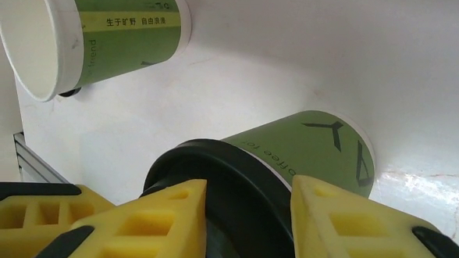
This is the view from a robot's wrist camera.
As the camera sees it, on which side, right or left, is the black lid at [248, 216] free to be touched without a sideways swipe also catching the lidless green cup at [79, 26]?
Right.

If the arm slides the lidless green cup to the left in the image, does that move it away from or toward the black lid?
Away from.

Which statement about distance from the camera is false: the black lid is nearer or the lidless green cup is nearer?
The lidless green cup is nearer.

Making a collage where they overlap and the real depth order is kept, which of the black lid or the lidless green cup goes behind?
The lidless green cup.

